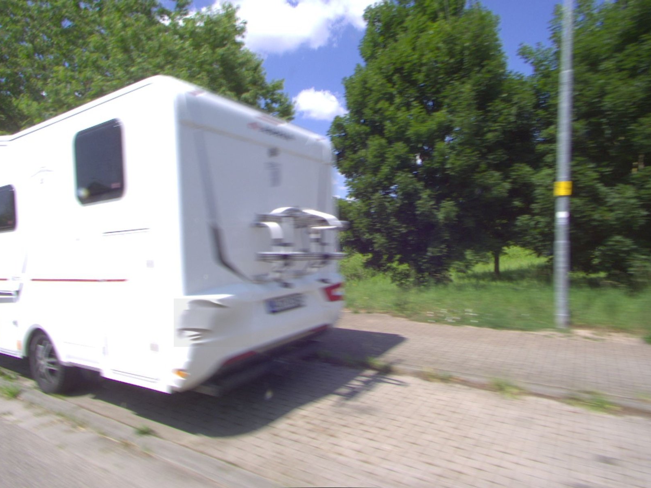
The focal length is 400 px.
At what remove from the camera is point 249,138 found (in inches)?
142

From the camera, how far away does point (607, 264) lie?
10.2 m

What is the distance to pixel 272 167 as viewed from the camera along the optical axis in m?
3.88

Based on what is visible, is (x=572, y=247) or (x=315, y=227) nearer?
(x=315, y=227)

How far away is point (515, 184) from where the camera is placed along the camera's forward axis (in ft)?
38.2

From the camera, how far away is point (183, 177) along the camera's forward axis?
3.00 m

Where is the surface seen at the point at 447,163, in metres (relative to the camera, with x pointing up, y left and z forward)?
(2.11, -3.33, 10.91)

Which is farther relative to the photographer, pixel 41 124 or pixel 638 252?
pixel 638 252

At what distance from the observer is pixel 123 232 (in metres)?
3.26

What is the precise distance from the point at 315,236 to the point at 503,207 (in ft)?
31.9

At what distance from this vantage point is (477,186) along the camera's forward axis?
10951mm

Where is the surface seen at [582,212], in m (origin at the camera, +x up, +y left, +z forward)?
(0.78, -6.62, 10.24)

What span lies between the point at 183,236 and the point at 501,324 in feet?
16.8

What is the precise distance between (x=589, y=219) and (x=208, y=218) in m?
10.2

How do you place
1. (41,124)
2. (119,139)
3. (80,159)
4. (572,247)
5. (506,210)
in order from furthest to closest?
(506,210), (572,247), (41,124), (80,159), (119,139)

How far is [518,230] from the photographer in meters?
11.6

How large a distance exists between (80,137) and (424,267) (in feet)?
33.6

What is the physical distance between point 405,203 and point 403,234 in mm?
971

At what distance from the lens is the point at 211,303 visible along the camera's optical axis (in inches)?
119

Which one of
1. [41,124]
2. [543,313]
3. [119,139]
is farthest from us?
[543,313]

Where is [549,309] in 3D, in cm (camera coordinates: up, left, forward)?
(-104, -369, 654)

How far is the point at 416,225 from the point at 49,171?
1162 cm

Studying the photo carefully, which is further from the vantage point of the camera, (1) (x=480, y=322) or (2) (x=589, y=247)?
(2) (x=589, y=247)
